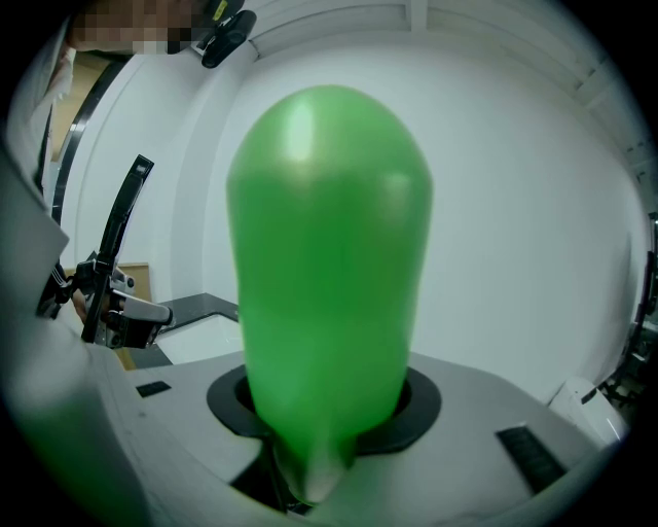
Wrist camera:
[request] Quick one: depth of the spot at (452,302) (cm)? No need to be exact. Tell me briefly.
[reply] About 43 centimetres from the camera.
[request] Check which of the spot at (422,284) and the spot at (197,198) is farther from the camera. Tell me briefly.
[reply] Probably the spot at (197,198).
[request] How far into the scene is the spot at (206,285), counting from the camera (cm)? No need to be exact. Tell me briefly.
[reply] 78 centimetres.
[request] Depth estimate for the spot at (438,330), please. I need it in cm. No need to be exact. Tell me briefly.
[reply] Approximately 45 centimetres.
[request] Does the camera see the spot at (221,219) at a greater distance than the spot at (195,313)? Write 1 for yes and 0 for no.
[reply] 1
[request] dist the spot at (438,330) to the spot at (422,284) (cm)? No need to be exact. Tell me briefly.
[reply] Looks like 18 centimetres.
